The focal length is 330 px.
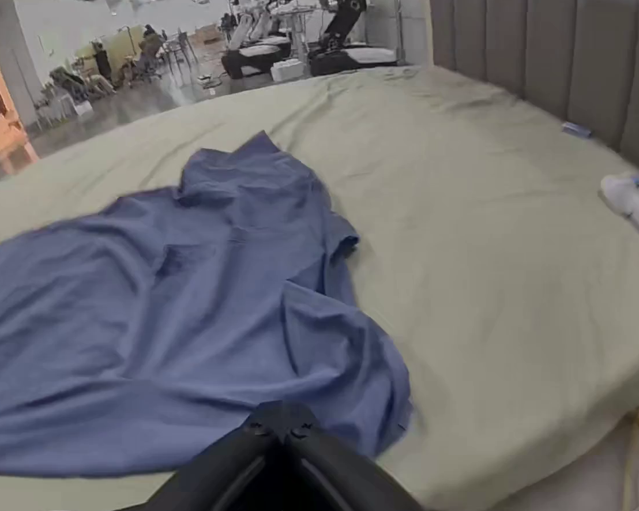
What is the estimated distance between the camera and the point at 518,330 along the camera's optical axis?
245mm

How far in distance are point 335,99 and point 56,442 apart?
848mm

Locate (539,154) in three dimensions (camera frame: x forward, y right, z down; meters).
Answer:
(0.483, 0.390, -0.179)

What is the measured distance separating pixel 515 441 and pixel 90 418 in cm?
32.4

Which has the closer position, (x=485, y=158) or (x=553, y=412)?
(x=553, y=412)

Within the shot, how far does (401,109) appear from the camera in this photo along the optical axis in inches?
26.49

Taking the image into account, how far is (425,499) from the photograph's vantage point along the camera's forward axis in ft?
0.535

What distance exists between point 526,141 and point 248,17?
3997 millimetres

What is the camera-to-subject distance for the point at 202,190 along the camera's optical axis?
40.8 cm

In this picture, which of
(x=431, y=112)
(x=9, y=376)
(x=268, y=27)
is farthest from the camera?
(x=268, y=27)

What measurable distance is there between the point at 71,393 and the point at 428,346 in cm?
30.6

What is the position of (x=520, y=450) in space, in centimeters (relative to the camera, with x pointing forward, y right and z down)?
(17.3, 14.2, 12.9)

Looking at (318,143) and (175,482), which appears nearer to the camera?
(175,482)

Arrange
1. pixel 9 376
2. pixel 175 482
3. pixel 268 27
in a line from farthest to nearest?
pixel 268 27
pixel 9 376
pixel 175 482

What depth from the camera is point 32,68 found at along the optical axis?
4.118 m

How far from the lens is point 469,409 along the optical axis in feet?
0.660

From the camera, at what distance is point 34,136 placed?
438.6 centimetres

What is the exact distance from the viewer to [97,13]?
4277 millimetres

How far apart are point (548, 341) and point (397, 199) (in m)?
0.241

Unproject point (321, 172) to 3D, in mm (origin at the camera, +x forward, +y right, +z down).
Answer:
(472, 4, -121)

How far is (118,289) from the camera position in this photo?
311 millimetres

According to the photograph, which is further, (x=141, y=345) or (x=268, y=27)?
(x=268, y=27)

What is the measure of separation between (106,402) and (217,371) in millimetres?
99
